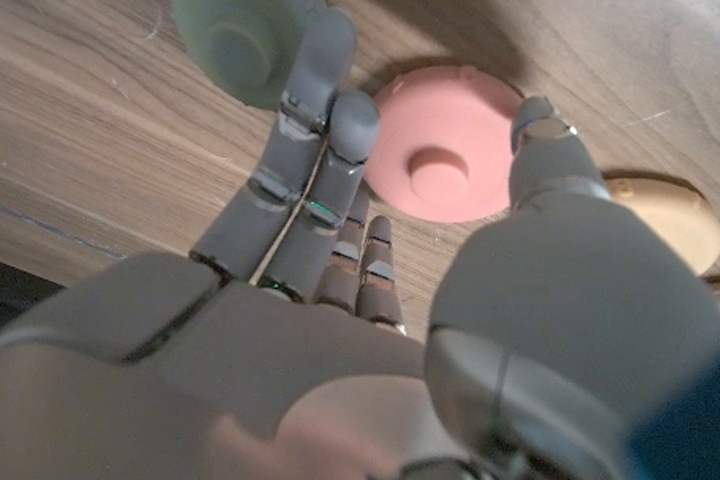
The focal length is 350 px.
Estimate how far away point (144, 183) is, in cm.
27.6
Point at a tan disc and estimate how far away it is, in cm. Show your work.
Pixel: (667, 206)
Edge pixels: (637, 179), (719, 253)
Apparent size = √((719 − 637)² + (253 − 179)²) = 110 px
Physical size ≈ 5.3 cm
Depth = focal length × physical size ÷ apparent size = 350 × 5.3 ÷ 110 = 16.9 cm
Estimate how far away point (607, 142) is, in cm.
15.6
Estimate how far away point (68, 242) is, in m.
0.41
